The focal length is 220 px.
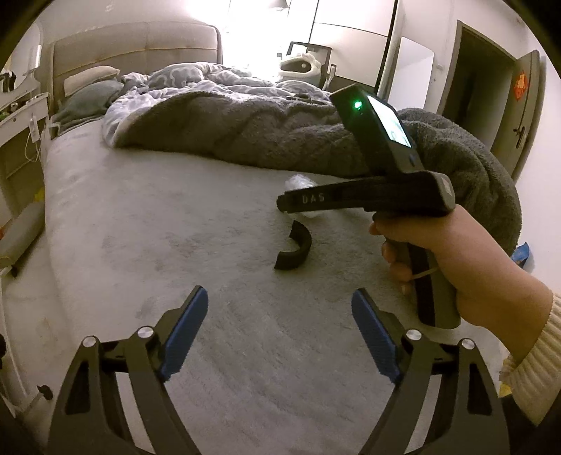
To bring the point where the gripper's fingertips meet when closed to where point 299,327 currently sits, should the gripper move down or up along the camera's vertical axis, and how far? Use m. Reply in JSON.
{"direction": "down", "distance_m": 0.035}

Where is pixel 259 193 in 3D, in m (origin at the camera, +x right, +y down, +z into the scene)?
(-0.024, -0.048, 0.264)

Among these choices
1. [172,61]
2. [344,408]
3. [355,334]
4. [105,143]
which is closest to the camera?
[344,408]

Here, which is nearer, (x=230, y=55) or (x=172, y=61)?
(x=172, y=61)

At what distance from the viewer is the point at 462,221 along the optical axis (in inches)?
4.11

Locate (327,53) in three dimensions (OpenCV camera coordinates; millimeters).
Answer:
(469, -1709, 1493)

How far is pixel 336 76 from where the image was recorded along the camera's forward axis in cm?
160.1

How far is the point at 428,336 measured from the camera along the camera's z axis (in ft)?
0.469

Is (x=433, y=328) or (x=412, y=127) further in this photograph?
(x=412, y=127)

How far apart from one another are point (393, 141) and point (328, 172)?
0.187m

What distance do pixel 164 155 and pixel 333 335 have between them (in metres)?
0.355

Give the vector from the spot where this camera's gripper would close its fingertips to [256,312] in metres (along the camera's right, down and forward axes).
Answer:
(-0.016, 0.025, 0.021)

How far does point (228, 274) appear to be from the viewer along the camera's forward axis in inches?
6.79

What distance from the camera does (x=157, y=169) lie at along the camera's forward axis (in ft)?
0.921

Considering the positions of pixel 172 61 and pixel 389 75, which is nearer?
pixel 172 61

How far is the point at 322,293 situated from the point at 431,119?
1.558 feet

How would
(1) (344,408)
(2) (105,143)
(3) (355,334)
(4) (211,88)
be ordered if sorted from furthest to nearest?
(4) (211,88), (2) (105,143), (3) (355,334), (1) (344,408)

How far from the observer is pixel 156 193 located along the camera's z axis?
0.782ft

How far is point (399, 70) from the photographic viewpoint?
4.868 ft

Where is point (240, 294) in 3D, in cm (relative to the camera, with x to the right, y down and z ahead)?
(-3.0, 4.9, 16.1)

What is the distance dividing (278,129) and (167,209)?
0.203m

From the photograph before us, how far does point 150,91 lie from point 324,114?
0.855 meters

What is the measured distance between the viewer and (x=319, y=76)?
4.958 ft

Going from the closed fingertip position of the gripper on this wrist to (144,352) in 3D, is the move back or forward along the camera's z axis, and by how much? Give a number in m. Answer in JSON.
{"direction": "back", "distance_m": 0.073}

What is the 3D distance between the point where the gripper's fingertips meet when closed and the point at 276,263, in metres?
0.050

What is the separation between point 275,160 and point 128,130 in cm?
28.3

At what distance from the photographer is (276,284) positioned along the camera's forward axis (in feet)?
0.563
